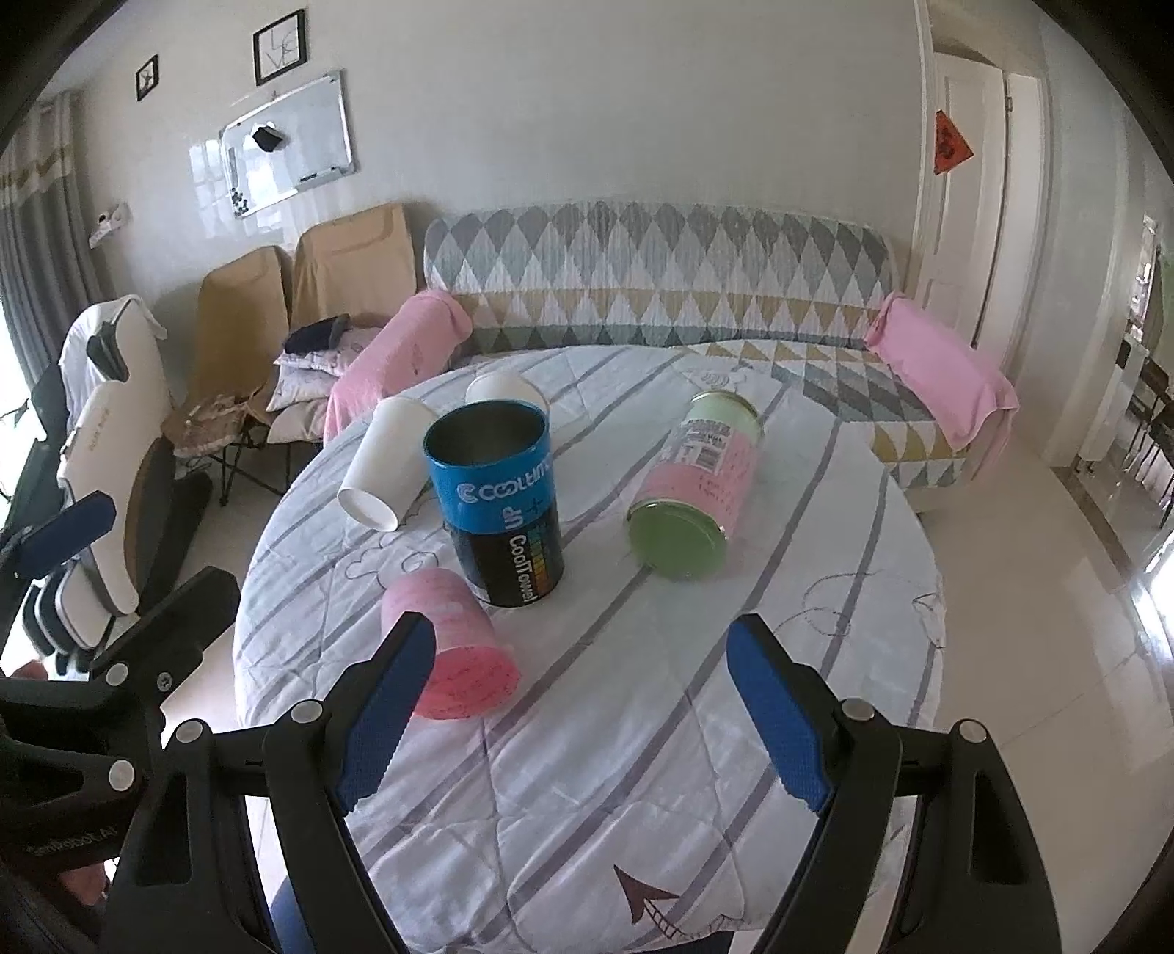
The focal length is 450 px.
**If a divider is placed between the green-and-pink can at [682, 514] and the pink roll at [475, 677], on which side of it in the image does the green-and-pink can at [682, 514] end up, left or right?**
Right.

**To touch the green-and-pink can at [682, 514] and then the pink roll, should the gripper travel to the right or left?**
Left.

